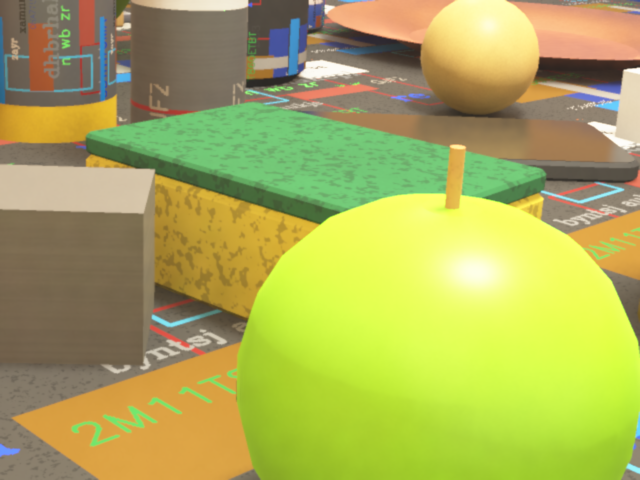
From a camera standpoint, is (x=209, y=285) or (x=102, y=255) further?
(x=209, y=285)

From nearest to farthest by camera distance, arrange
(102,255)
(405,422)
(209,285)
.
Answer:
(405,422) < (102,255) < (209,285)

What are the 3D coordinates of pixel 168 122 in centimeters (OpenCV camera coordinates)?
(-4.5, -3.5, 34.0)

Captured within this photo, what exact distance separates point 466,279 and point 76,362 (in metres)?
0.129

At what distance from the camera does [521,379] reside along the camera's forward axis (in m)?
0.164

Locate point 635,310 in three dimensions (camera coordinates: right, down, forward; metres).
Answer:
(0.089, 0.020, 0.320)

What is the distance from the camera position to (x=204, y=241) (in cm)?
29.9

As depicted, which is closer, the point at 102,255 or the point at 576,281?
the point at 576,281

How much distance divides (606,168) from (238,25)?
0.154 metres

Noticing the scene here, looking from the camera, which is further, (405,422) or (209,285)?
(209,285)

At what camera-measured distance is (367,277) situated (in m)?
0.172

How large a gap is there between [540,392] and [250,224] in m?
0.135

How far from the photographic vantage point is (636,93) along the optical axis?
51.3 centimetres

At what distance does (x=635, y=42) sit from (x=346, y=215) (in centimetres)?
64.0

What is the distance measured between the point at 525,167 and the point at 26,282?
136mm

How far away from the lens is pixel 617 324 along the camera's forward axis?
178 millimetres

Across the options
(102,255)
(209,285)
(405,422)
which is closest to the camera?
(405,422)

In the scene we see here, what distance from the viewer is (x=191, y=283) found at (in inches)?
12.06

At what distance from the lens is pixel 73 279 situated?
262 millimetres

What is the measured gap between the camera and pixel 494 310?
0.166m

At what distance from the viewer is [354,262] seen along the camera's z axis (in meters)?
0.175

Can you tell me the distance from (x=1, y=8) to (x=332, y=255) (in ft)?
1.016

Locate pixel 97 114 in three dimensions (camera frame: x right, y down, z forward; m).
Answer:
(-0.092, -0.052, 0.471)
